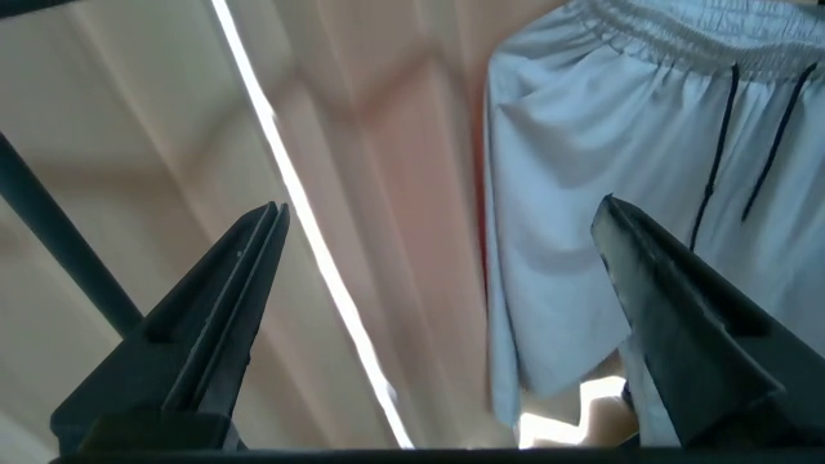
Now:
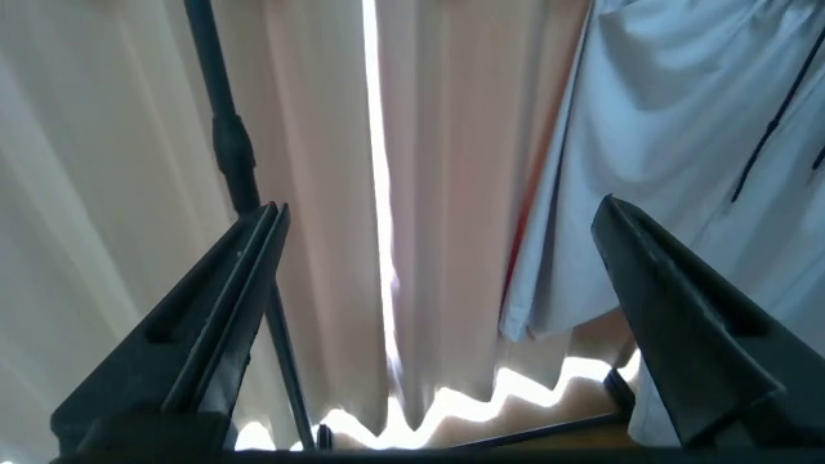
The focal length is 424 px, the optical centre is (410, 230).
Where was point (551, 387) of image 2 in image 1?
[575, 422]
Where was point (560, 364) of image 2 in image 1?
[578, 395]
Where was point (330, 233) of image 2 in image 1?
[311, 367]
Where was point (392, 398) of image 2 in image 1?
out of view
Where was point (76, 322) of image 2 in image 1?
out of view
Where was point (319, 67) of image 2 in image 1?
hidden
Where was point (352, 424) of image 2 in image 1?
out of view
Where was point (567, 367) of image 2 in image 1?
[585, 393]
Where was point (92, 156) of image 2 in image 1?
[29, 395]
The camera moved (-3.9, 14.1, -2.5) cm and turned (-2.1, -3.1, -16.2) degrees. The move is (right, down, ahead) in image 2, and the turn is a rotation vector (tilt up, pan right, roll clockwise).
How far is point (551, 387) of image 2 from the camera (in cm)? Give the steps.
In image 1: (575, 422)
Lens distortion: small
With the camera's turn undone = (575, 422) rotated by (2.1, 3.1, 16.2) degrees = (540, 449)
Shift in y = 449 - 387 = 62 px
Pixels from centre = 449 - 230 = 219 px
Depth = (focal length * move down - pixels from centre * move ahead) / shift = (424 * 14.1 - 219 * (-2.5)) / 62 = (5978.4 - (-547.5)) / 62 = 6525.9 / 62 = 105.3 cm
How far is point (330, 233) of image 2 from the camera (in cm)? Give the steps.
In image 1: (311, 367)
Lens distortion: small
With the camera's turn undone = (311, 367) rotated by (2.1, 3.1, 16.2) degrees = (304, 320)
Shift in y = 320 - 233 = 87 px
Pixels from centre = 320 - 230 = 90 px
Depth = (focal length * move down - pixels from centre * move ahead) / shift = (424 * 14.1 - 90 * (-2.5)) / 87 = (5978.4 - (-225)) / 87 = 6203.4 / 87 = 71.3 cm
